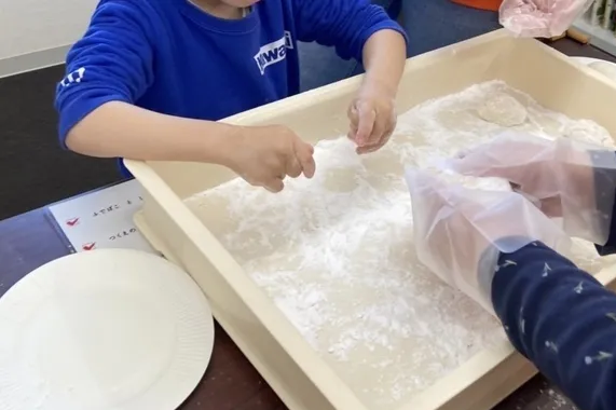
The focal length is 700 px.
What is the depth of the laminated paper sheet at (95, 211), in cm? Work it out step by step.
Edges: (47, 207), (140, 207)
Physical size ≈ 8.4 cm
Size in pixels = 140 - 47 = 93 px
Depth = focal length × physical size / size in pixels = 700 × 8.4 / 93 = 63.2 cm
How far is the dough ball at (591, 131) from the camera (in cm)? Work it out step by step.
Edges: (563, 131), (614, 143)
Physical size ≈ 6.1 cm
Size in pixels = √((614 - 563)² + (143 - 131)²) = 52 px
Depth = focal length × physical size / size in pixels = 700 × 6.1 / 52 = 82.1 cm
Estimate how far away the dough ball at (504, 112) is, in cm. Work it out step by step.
Edges: (478, 105), (525, 120)
Physical size ≈ 5.7 cm
Size in pixels = √((525 - 478)² + (120 - 105)²) = 49 px
Depth = focal length × physical size / size in pixels = 700 × 5.7 / 49 = 81.4 cm
